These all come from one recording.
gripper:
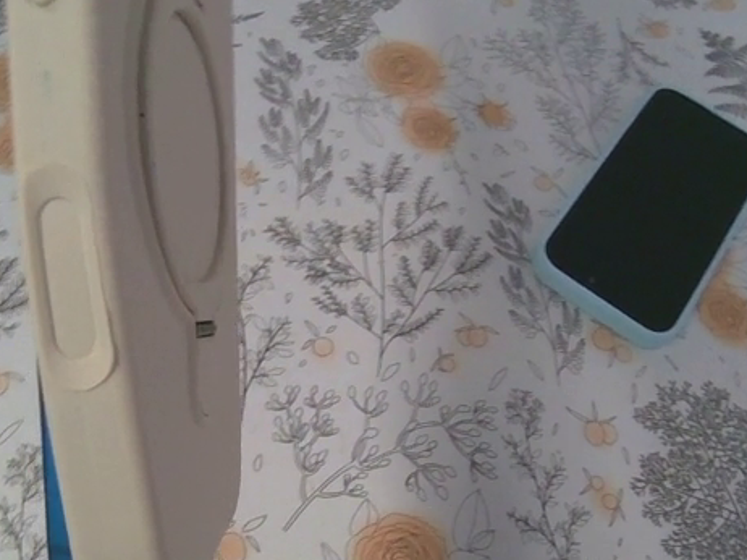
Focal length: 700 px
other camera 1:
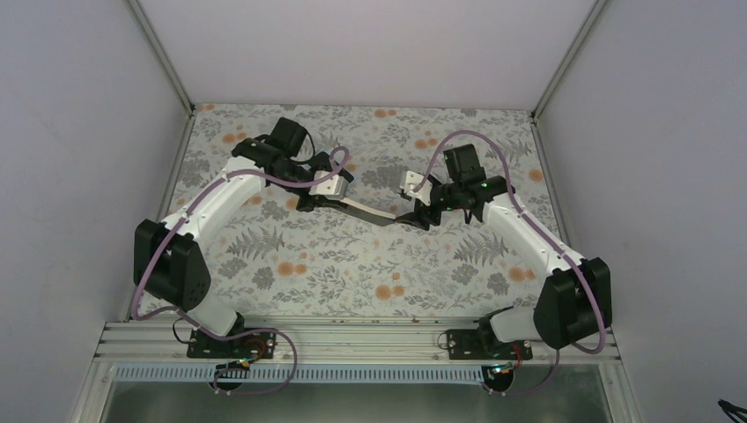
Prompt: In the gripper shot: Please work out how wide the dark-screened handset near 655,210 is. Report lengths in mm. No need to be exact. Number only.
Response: 73

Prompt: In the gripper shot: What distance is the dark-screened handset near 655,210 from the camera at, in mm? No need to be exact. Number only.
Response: 338

